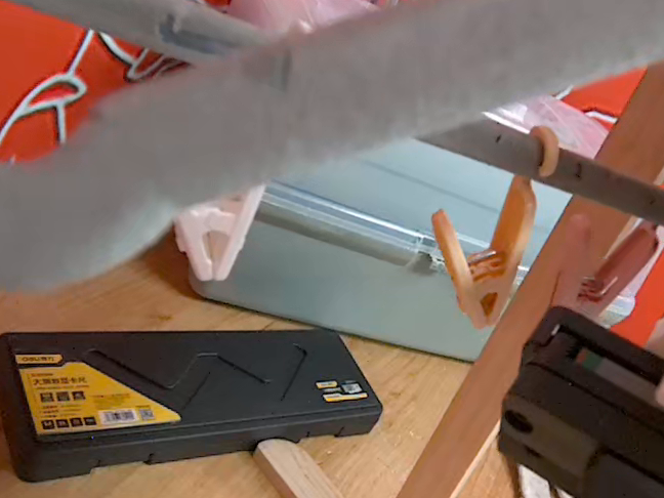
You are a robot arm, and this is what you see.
Q: Please estimate how far the black case at x=180, y=400 lies from the spot at x=445, y=308. [centimeters] Round it. Leave out the unit.
A: 26
Q: Depth-wise, the spot at x=445, y=308 or the black case at x=180, y=400: which comes first?
A: black case at x=180, y=400
Q: Of the two, the spot at x=49, y=440 and the spot at x=576, y=450, which is closest to the camera?
A: spot at x=576, y=450
